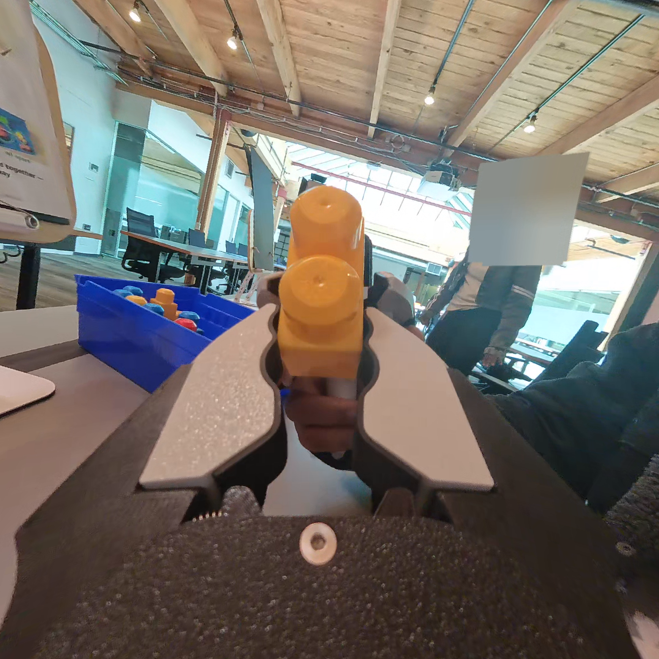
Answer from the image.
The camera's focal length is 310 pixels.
<question>Estimate how far from the lens the spot at pixel (509, 441) is.
A. 1.7 centimeters B. 7.2 centimeters C. 3.5 centimeters</question>
<answer>B</answer>
<question>Estimate how far from the lens the spot at pixel (466, 306) is.
A. 75.3 centimeters B. 121.3 centimeters</question>
<answer>B</answer>
<question>Estimate how far from the lens the spot at pixel (295, 228) is.
A. 10.9 centimeters B. 43.3 centimeters C. 21.7 centimeters D. 5.5 centimeters</question>
<answer>A</answer>
